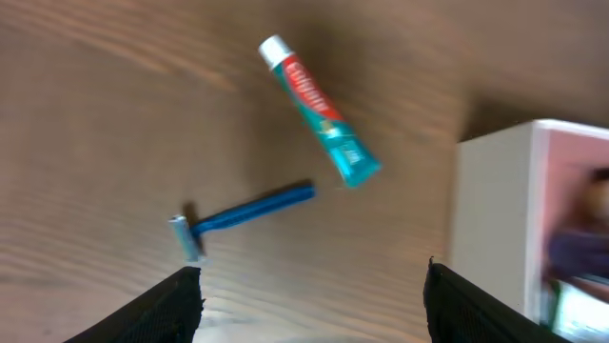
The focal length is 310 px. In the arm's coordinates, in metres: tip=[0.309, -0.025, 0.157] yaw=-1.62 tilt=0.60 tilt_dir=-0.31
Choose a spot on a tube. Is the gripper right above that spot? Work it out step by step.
Tube: pixel (319, 109)
Where the gripper would land: (269, 236)
Offset right in the picture ≈ 0.038 m
Offset up in the picture ≈ 0.107 m
Picture right, in the arm's axes = (cos(yaw), sin(yaw)) = (cos(-1.62), sin(-1.62)) = (-0.049, -0.999)
Picture up, in the arm's axes = (-sin(yaw), cos(yaw)) = (0.999, -0.049)
Move = offset right × picture right + offset up × picture up = 0.038 × (-0.049, -0.999) + 0.107 × (0.999, -0.049) = (0.105, -0.043) m
New position = tip + move = (0.309, -0.025) + (0.105, -0.043) = (0.414, -0.068) m
Distance to move = √(0.105² + (-0.043)²) = 0.113 m
Lined up (within 0.02 m)? 0.113 ≥ 0.02, so no
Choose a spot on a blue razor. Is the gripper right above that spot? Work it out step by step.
Blue razor: pixel (242, 214)
Where the gripper would land: (269, 236)
Offset right in the picture ≈ -0.023 m
Offset up in the picture ≈ 0.018 m
Picture right, in the arm's axes = (cos(yaw), sin(yaw)) = (cos(-1.62), sin(-1.62)) = (-0.049, -0.999)
Picture up, in the arm's axes = (-sin(yaw), cos(yaw)) = (0.999, -0.049)
Move = offset right × picture right + offset up × picture up = -0.023 × (-0.049, -0.999) + 0.018 × (0.999, -0.049) = (0.019, 0.022) m
New position = tip + move = (0.309, -0.025) + (0.019, 0.022) = (0.328, -0.003) m
Distance to move = √(0.019² + 0.022²) = 0.029 m
Lined up (within 0.02 m)? 0.029 ≥ 0.02, so no
